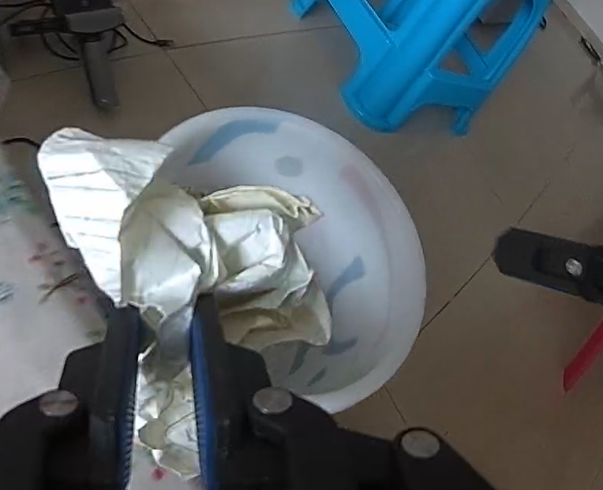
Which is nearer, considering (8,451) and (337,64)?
(8,451)

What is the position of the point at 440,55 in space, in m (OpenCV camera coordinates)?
(0.266, -0.321, 0.802)

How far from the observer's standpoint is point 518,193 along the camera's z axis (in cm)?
110.5

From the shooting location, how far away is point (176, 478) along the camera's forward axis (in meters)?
0.172

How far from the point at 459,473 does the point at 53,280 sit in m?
0.171

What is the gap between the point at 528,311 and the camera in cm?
91.9

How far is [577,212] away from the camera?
1.281 m

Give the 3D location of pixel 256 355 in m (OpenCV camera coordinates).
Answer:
(-0.009, 0.023, 0.101)

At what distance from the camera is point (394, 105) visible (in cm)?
88.0

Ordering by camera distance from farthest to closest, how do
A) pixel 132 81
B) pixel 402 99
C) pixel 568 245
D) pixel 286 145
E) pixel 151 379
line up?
pixel 402 99 > pixel 132 81 > pixel 286 145 > pixel 568 245 > pixel 151 379

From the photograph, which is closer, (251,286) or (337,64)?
(251,286)

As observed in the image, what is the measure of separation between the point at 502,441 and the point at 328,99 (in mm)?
685

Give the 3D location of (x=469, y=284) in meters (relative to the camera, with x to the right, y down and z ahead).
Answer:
(0.308, 0.075, 0.845)

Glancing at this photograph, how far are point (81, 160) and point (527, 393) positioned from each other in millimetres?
914

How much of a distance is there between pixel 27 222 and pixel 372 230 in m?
0.224

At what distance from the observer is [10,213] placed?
18.2 cm

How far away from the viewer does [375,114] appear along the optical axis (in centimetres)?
88.7

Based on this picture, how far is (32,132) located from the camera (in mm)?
537

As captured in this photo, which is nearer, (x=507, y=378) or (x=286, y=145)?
(x=286, y=145)

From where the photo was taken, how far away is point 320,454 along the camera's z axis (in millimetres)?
73

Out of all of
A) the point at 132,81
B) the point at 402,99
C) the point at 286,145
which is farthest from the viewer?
the point at 402,99

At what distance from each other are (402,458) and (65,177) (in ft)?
0.348

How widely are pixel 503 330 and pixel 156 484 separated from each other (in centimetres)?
81.1
